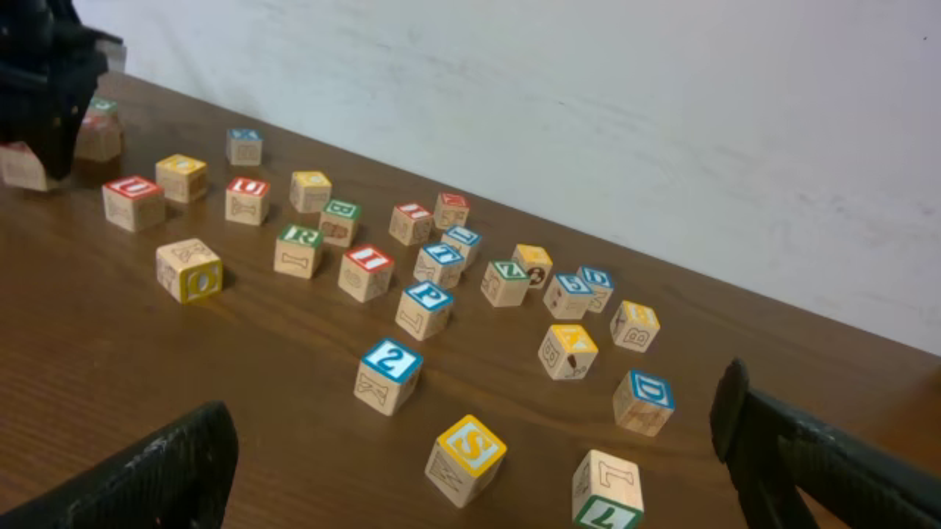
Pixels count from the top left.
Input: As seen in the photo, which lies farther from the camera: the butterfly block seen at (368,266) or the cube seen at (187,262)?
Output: butterfly block
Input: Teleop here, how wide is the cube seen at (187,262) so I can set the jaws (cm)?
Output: 4.4
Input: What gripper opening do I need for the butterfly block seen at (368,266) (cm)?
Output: 3.8
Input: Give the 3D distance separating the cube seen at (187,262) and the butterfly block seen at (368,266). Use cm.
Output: 12.2
